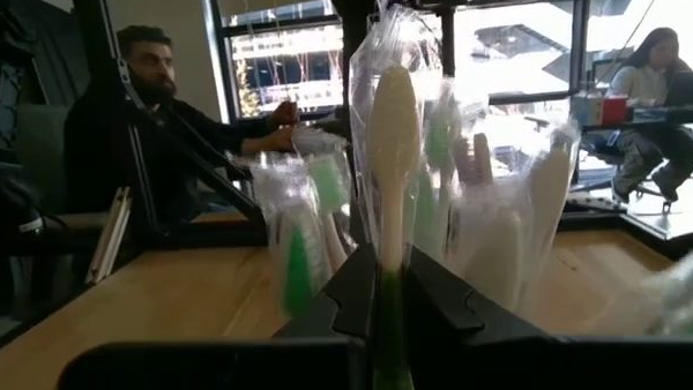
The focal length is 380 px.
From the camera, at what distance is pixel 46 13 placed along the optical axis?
2309mm

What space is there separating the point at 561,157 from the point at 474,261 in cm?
5.2

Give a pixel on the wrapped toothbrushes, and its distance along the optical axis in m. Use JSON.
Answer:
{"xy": [394, 147], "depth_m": 0.098}

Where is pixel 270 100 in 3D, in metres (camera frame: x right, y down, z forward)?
(-0.697, -0.871, 3.457)

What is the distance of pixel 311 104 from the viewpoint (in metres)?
3.423

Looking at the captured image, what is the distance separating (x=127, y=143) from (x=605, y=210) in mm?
720

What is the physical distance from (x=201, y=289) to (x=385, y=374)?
433 millimetres

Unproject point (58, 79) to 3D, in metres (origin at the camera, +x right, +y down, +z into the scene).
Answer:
(-1.737, -0.700, 2.254)

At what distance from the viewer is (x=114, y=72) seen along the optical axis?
0.537 meters

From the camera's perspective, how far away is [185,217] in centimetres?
71.6

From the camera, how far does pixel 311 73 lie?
11.020 feet

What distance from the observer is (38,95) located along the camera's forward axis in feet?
7.014

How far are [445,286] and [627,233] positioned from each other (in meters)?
0.558

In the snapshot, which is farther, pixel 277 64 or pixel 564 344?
pixel 277 64

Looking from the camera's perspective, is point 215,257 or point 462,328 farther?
point 215,257

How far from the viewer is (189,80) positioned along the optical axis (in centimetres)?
322.2

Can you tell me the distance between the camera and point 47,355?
1.196 ft

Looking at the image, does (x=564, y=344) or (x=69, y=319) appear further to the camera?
(x=69, y=319)
